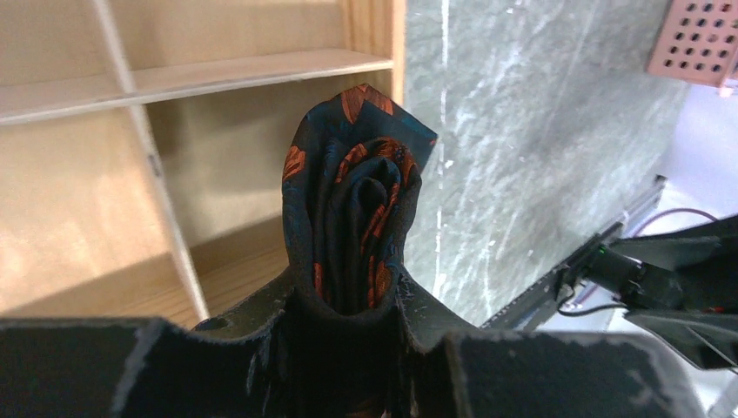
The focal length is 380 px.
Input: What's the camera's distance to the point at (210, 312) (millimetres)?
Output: Around 196 mm.
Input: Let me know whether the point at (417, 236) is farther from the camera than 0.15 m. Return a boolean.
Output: True
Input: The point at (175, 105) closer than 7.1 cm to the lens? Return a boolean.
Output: False
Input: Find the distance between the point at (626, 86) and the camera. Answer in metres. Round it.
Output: About 0.46 m.
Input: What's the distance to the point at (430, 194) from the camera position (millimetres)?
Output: The depth is 308 mm.
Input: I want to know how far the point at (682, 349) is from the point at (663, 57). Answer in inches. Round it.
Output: Close to 14 in.
